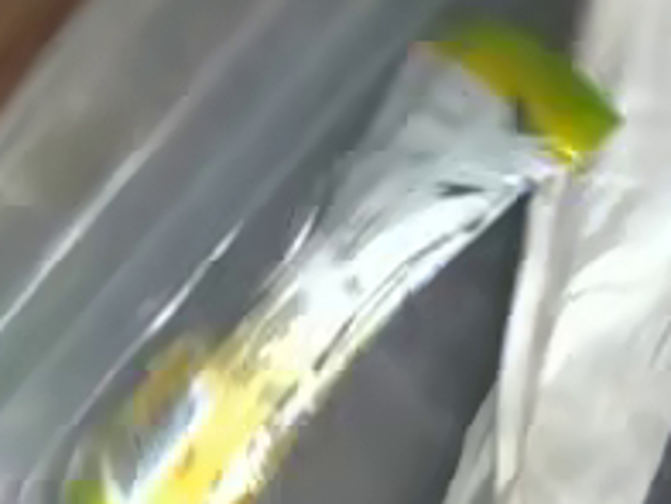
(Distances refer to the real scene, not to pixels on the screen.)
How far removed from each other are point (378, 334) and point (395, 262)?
0.078 feet

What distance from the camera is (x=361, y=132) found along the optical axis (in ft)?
0.744

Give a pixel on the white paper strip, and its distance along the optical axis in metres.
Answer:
(641, 190), 0.198 metres

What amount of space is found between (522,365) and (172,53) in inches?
3.96

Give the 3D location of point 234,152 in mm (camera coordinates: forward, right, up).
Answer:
(238, -22, 21)

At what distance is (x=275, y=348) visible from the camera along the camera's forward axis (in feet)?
0.689

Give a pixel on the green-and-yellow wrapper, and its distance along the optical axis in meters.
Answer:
[299, 320], 0.208 meters

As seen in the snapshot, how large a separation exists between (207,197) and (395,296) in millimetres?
53

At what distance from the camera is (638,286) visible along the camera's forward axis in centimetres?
20.1

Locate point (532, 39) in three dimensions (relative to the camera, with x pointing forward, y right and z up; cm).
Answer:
(21.6, 3.8, 4.1)

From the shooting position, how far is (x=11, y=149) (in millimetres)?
255

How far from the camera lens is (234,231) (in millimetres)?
238

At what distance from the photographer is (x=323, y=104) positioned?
231 millimetres

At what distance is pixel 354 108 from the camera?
22.8 cm

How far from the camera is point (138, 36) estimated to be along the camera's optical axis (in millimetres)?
244

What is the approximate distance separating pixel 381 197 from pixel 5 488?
4.70 inches
